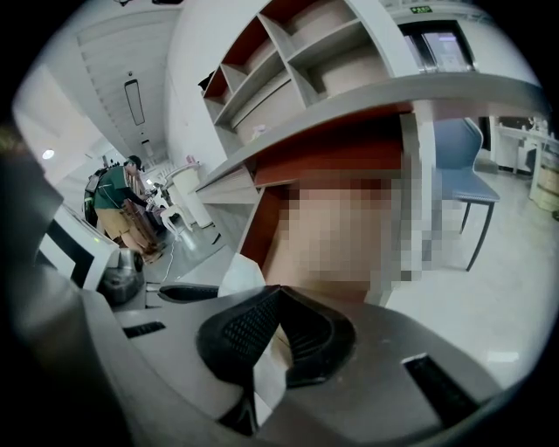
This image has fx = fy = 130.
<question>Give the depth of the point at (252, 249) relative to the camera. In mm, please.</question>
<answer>I'd estimate 219 millimetres.</answer>
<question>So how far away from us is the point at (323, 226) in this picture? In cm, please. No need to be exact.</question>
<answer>18 centimetres, roughly.</answer>
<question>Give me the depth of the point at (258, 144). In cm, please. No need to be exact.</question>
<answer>Maybe 10 centimetres.</answer>
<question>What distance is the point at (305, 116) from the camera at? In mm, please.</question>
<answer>67 millimetres.</answer>
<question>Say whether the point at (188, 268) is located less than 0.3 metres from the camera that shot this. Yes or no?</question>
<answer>No.</answer>
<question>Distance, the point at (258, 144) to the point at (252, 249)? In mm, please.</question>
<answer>Close to 166 millimetres.</answer>
